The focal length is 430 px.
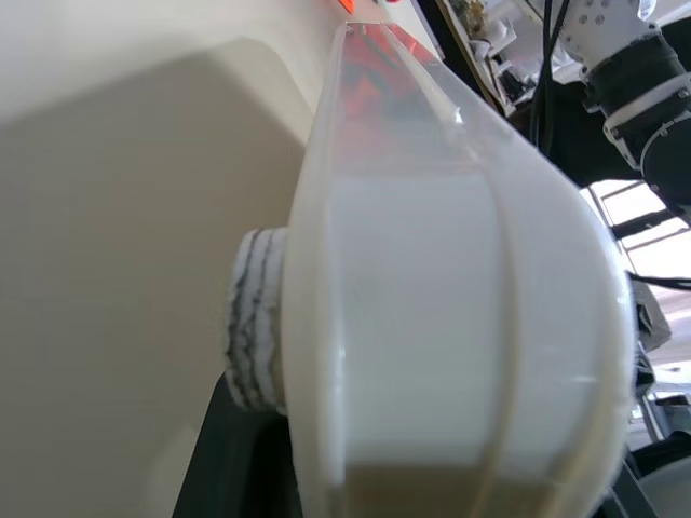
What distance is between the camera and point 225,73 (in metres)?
0.179

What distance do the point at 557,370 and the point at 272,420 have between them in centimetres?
4.4

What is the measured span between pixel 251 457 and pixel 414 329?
0.033 metres

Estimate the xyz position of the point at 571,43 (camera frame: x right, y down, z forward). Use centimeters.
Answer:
(16.6, -16.0, 30.8)

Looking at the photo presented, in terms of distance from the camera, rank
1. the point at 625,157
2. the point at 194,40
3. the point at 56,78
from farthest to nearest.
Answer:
the point at 625,157 > the point at 194,40 > the point at 56,78

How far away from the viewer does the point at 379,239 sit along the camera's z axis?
0.062 metres

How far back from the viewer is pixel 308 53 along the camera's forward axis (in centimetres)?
24.6

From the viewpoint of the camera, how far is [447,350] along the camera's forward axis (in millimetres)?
57

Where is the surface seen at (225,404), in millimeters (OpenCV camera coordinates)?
(-21, 25, 73)

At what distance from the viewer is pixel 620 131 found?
0.304m

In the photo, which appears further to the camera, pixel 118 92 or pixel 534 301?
pixel 118 92

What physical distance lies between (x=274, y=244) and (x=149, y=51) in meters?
0.124

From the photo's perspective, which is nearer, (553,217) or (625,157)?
(553,217)

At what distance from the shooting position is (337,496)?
6.1cm

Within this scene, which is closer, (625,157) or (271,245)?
(271,245)

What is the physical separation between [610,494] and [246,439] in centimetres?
5.8

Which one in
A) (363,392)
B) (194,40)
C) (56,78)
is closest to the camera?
(363,392)

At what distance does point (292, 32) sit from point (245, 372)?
0.226 meters

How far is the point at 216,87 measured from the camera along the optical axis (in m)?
0.172

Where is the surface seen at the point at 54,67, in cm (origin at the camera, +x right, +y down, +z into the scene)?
(-8.4, -5.6, 12.1)

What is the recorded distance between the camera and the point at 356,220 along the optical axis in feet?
0.209

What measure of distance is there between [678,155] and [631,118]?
0.132ft

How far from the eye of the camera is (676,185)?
291 mm
